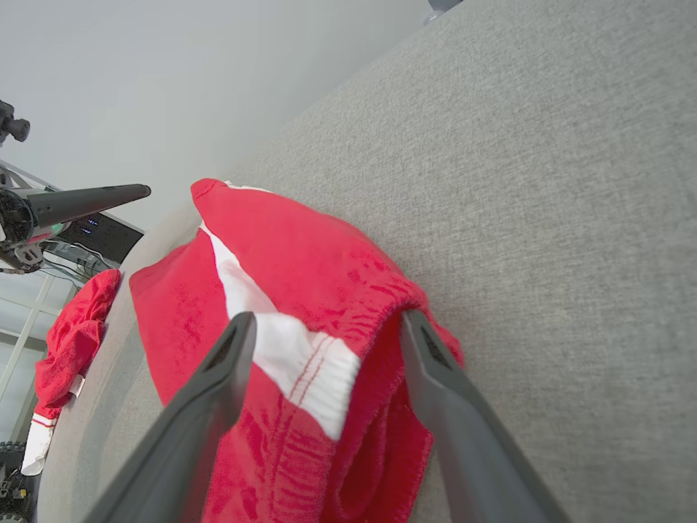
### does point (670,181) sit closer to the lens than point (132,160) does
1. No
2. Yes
2.

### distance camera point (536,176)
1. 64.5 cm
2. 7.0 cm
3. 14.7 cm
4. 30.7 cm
3.

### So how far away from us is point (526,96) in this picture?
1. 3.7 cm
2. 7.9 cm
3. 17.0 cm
3.

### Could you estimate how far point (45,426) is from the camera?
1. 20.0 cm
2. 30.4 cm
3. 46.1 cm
3.

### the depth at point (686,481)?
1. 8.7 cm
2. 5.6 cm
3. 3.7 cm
1.

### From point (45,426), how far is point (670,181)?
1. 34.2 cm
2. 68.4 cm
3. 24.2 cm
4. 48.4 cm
2.

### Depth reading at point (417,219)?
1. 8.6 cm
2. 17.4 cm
2.

